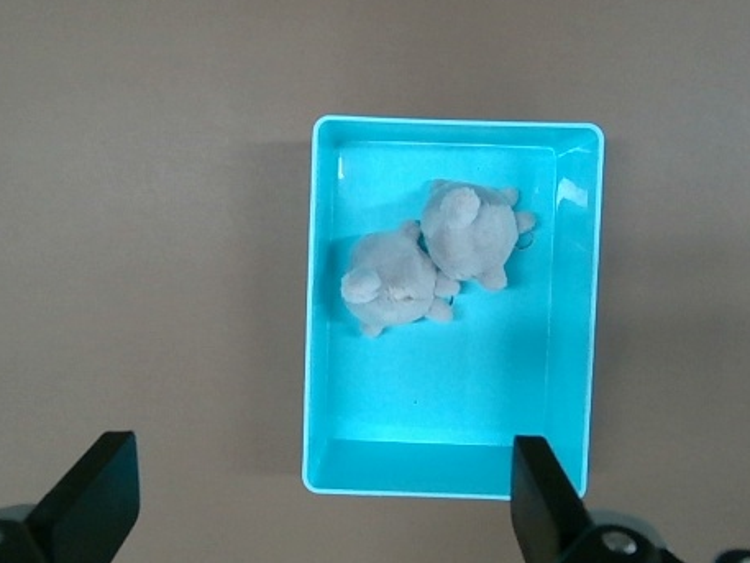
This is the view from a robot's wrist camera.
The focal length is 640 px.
> how far left or right do the fingers have to go to be in line with the pale plush toy at 394,286
Answer in centimetres.
3.6 cm right.
> Along the direction of approach, how far does the pale plush toy at 394,286 lie ahead of the tips (centimetres)?
39.8 cm.
